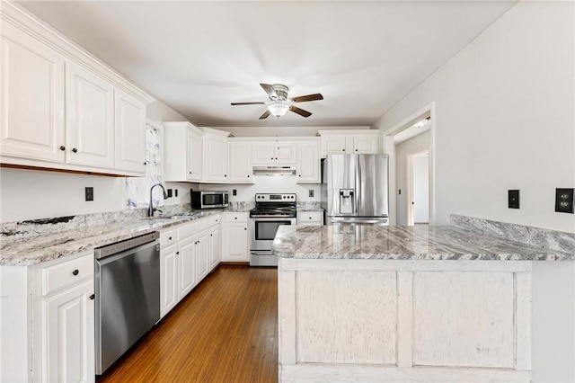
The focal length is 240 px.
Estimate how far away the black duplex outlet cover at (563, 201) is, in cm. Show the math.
Endpoints: (564, 187), (564, 213)
Actual size ≈ 13.5 cm
Size in pixels = 213 − 187 = 26 px
Distance from the camera = focal length × actual size ÷ size in pixels = 240 × 13.5 ÷ 26 = 124.6 cm
